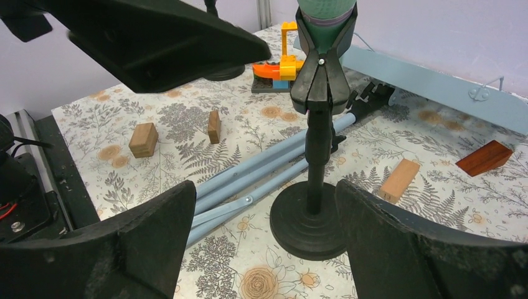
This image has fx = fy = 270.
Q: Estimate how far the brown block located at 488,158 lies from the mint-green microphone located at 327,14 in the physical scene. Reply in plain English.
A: Looks like 361 mm.
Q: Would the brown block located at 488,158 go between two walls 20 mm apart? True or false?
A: False
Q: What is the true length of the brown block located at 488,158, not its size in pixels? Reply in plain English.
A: It's about 64 mm long.
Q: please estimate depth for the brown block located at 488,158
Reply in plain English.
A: The brown block located at 488,158 sits about 376 mm away.
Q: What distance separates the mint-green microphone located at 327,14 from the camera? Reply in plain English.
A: Somewhere near 163 mm.
